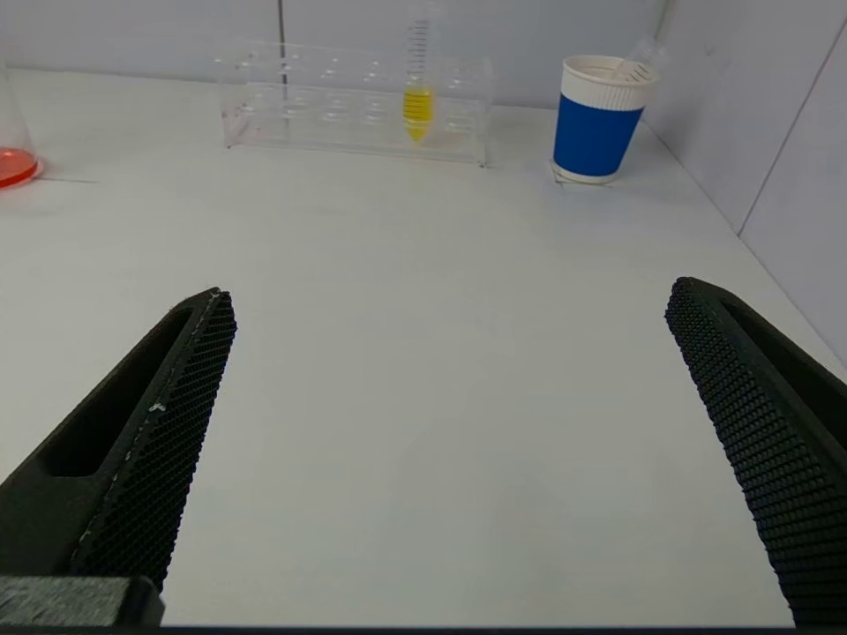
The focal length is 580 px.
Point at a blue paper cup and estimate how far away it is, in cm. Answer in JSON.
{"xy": [608, 85], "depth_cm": 44.4}
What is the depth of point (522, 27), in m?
0.61
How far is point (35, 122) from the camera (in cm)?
53.4
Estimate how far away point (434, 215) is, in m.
0.44
